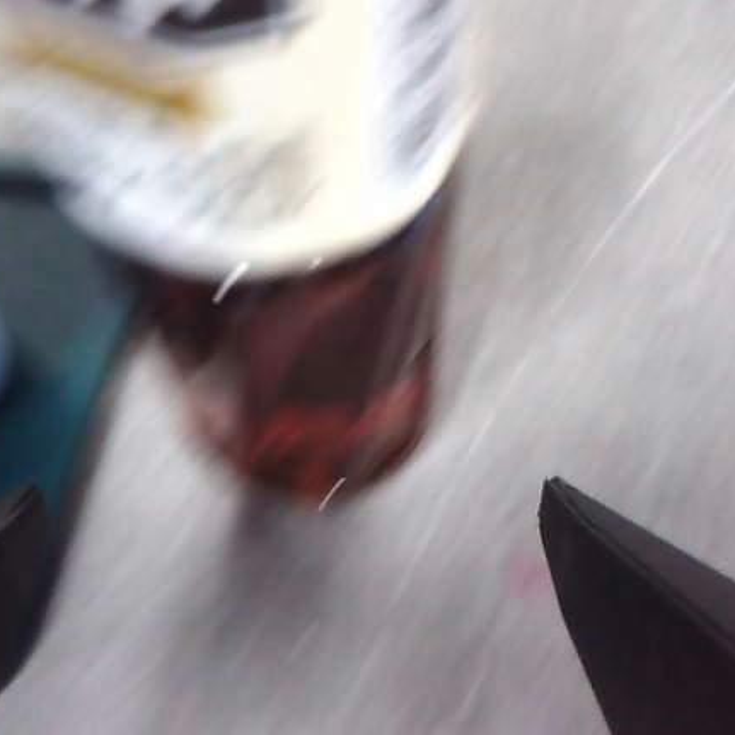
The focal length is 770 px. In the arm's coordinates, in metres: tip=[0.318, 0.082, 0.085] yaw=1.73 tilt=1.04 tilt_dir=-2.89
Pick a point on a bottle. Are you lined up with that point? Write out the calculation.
Bottle: at (304, 360)
Going straight down, the gripper lands at: (334, 621)
Offset right in the image ≈ 0.002 m
Offset up in the image ≈ 0.020 m
Image right, in the arm's axes = (cos(yaw), sin(yaw)) = (cos(1.73), sin(1.73)) = (-0.159, 0.987)
Image up, in the arm's axes = (-sin(yaw), cos(yaw)) = (-0.987, -0.159)
Move = offset right × image right + offset up × image up = 0.002 × (-0.159, 0.987) + 0.020 × (-0.987, -0.159) = (-0.020, -0.001) m
New position = tip + move = (0.318, 0.082) + (-0.020, -0.001) = (0.298, 0.081) m
Length of the move = √((-0.020)² + (-0.001)²) = 0.02002 m
Lined up (within 0.02 m)? 0.02002 ≥ 0.02, so no
